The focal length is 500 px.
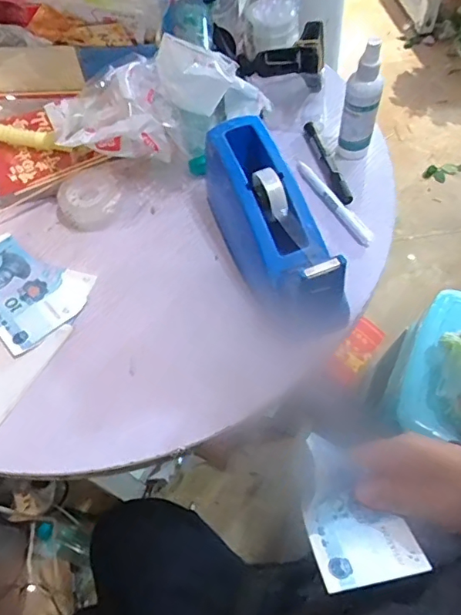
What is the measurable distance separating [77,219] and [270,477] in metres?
0.814

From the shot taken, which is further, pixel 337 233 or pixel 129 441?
pixel 337 233

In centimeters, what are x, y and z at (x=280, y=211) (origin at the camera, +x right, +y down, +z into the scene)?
(4.6, -8.7, 44.5)

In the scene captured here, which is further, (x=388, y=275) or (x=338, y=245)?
(x=388, y=275)

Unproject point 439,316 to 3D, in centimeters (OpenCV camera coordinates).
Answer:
(32.7, 1.3, 77.8)

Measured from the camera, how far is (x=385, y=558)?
0.328m

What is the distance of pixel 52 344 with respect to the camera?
1.576ft

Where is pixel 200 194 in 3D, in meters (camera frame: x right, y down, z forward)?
(-0.034, -0.131, 0.568)

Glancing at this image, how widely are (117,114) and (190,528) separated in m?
0.528

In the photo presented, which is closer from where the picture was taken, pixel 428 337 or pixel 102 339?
pixel 102 339

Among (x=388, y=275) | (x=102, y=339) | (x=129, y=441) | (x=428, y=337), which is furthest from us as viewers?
(x=388, y=275)

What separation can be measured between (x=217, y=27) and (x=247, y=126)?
23.2 centimetres

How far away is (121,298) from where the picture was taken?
1.674ft

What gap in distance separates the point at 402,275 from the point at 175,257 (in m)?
0.951

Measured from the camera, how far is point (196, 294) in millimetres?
508

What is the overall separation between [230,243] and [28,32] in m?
0.341

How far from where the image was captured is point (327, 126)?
0.598 m

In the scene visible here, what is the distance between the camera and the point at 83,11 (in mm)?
512

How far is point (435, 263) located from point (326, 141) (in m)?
0.861

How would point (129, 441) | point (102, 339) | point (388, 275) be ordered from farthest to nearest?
1. point (388, 275)
2. point (102, 339)
3. point (129, 441)

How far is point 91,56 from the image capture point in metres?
0.563

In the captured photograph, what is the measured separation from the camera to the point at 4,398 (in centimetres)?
46.0

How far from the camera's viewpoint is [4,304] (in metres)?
0.500
